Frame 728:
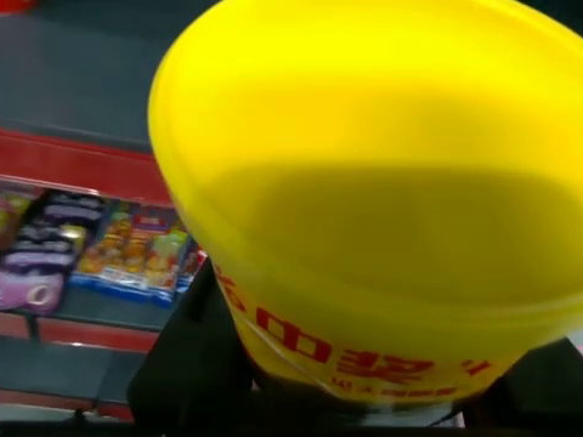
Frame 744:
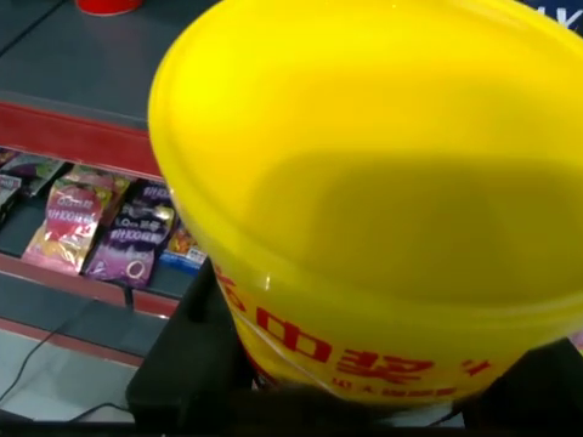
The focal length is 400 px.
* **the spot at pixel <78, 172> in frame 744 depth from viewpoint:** 794 millimetres.
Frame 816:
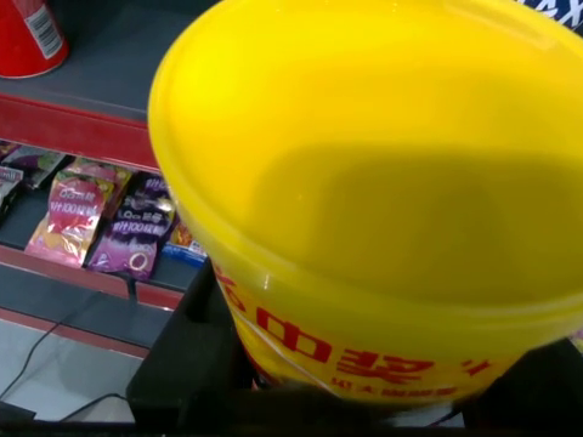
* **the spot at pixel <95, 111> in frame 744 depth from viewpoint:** 334 millimetres.
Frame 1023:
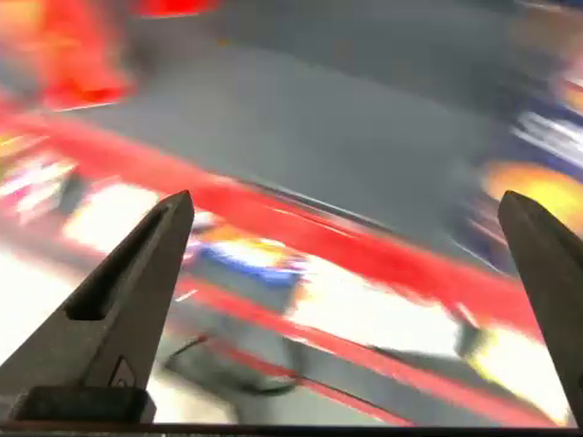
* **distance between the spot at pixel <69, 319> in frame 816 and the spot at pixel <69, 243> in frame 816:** 441 millimetres.
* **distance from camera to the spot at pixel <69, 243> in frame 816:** 727 millimetres.
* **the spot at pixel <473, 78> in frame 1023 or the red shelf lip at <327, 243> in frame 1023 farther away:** The spot at pixel <473, 78> in frame 1023.
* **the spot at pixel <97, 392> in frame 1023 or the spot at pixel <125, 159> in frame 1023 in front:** The spot at pixel <97, 392> in frame 1023.
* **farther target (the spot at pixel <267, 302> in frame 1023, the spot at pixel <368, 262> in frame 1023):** The spot at pixel <267, 302> in frame 1023.
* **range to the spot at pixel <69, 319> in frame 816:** 1064 millimetres.
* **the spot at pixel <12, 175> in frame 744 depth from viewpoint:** 820 millimetres.
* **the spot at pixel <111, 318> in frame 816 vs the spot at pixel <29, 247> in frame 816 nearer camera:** The spot at pixel <29, 247> in frame 816.
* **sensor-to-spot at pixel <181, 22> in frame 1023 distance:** 400 millimetres.
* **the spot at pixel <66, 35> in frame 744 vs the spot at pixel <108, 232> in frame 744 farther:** The spot at pixel <108, 232> in frame 744.
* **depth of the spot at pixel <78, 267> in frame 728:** 662 millimetres.
